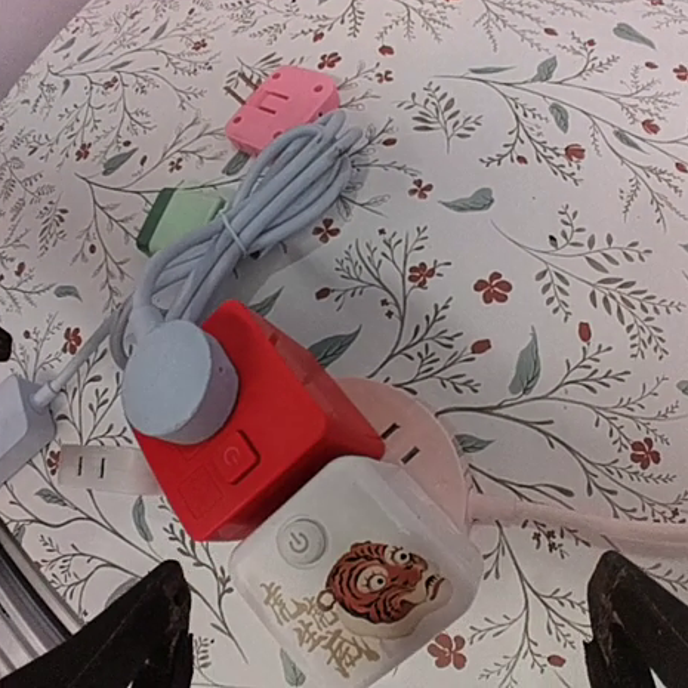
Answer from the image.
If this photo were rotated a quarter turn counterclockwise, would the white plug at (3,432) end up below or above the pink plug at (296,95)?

below

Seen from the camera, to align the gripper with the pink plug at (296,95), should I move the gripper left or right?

left

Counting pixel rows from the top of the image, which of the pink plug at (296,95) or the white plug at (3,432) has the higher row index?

the white plug

